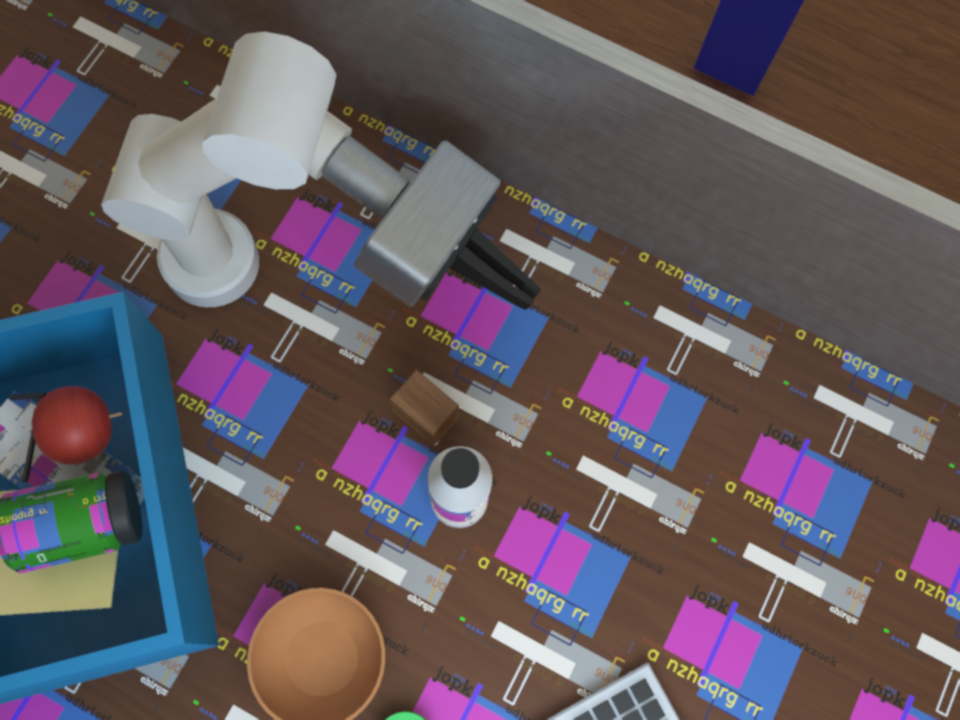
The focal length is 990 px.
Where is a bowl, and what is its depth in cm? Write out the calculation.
Location: (316, 657)
Opposite edges: (248, 654), (384, 654)
Size in pixels = 384 - 248 = 136 px
Real size ≈ 11.6 cm
Depth = focal length × real size / size in pixels = 990 × 11.6 / 136 = 84.4 cm
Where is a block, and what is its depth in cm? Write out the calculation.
Location: (425, 407)
Opposite edges: (401, 387), (449, 428)
Size in pixels = √((449 - 401)² + (428 - 387)²) = 63 px
Real size ≈ 5.9 cm
Depth = focal length × real size / size in pixels = 990 × 5.9 / 63 = 92.7 cm
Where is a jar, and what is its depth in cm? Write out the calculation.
Location: (68, 520)
Opposite edges: (59, 481), (76, 559)
Size in pixels = √((76 - 59)² + (559 - 481)²) = 80 px
Real size ≈ 6.3 cm
Depth = focal length × real size / size in pixels = 990 × 6.3 / 80 = 78.0 cm
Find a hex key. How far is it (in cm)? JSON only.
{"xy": [32, 439], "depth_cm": 83.9}
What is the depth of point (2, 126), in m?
1.03
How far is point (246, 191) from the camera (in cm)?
101.4
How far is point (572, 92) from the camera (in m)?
0.82
